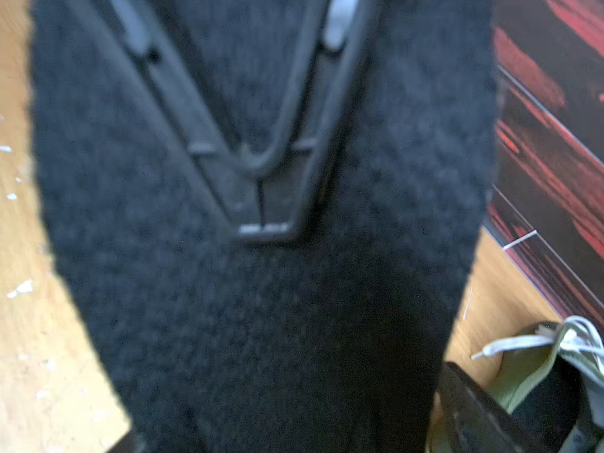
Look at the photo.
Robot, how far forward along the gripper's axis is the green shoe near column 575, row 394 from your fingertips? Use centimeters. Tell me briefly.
The green shoe near column 575, row 394: 12.7 centimeters.
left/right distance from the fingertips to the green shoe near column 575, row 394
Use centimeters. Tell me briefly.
For the green shoe near column 575, row 394: 27.8 centimeters right.
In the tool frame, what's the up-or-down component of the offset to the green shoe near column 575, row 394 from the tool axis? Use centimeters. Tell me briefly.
Nudge it 19.8 centimeters down.
